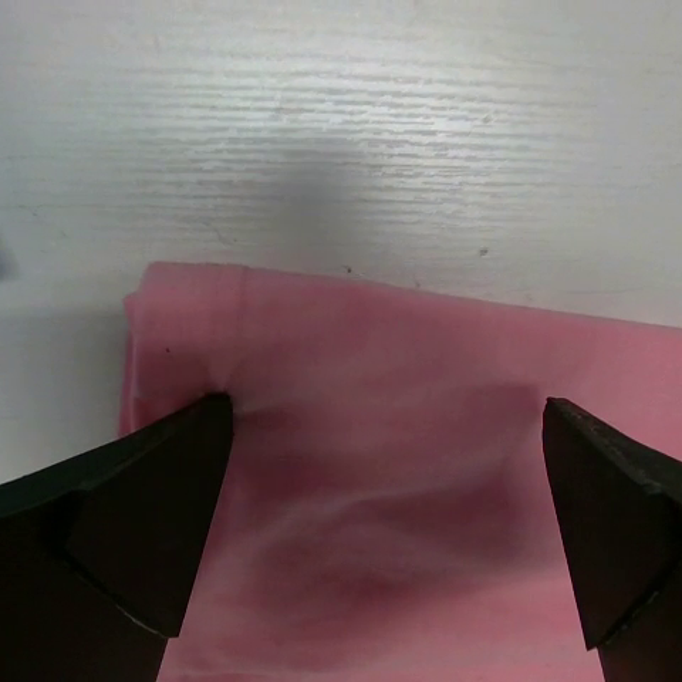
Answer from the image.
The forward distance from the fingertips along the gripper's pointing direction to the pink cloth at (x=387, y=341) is 0.016 m.
